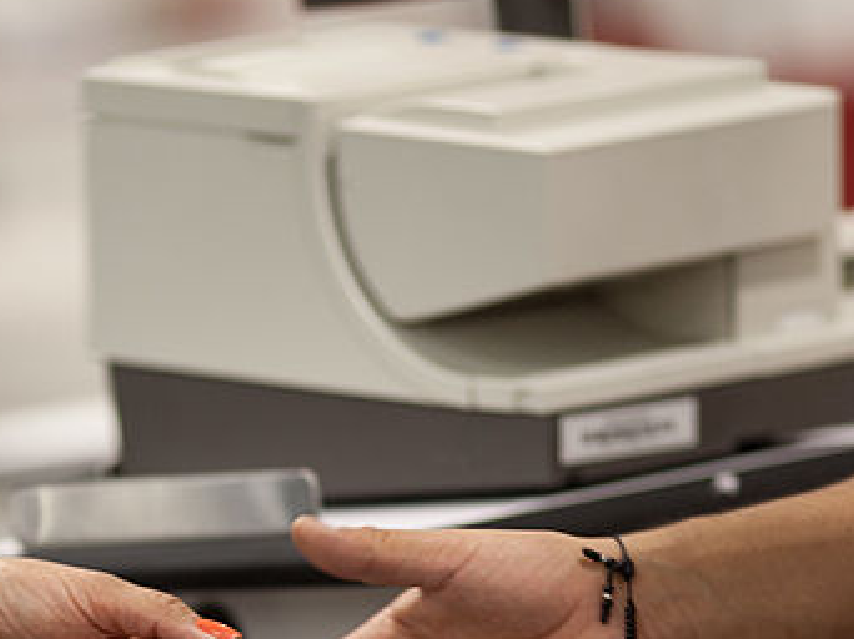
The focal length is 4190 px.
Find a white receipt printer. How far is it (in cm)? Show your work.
Location: (463, 258)
Opposite edges: (96, 250), (840, 265)
Apparent span = sqrt((840 - 96)^2 + (265 - 250)^2) = 744 px
Physical span: about 36.6 cm
Depth = focal length * physical span / apparent span = 4190 * 36.6 / 744 = 206.1 cm
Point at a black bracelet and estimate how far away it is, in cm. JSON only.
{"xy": [623, 580], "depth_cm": 162.8}
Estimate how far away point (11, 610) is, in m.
1.599
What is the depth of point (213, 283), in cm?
210.9
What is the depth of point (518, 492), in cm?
202.6
